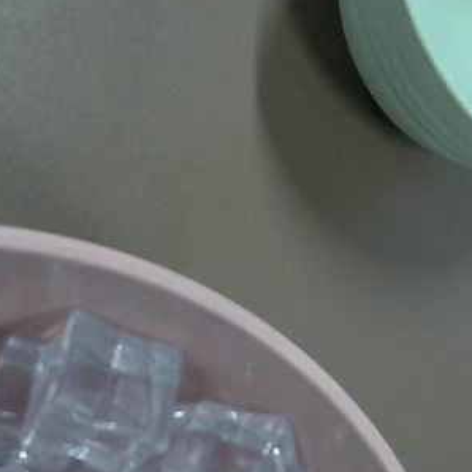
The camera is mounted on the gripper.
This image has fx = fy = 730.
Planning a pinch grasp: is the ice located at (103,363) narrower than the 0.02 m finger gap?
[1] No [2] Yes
1
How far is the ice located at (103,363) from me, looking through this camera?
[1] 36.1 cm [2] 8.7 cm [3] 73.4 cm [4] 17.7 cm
4
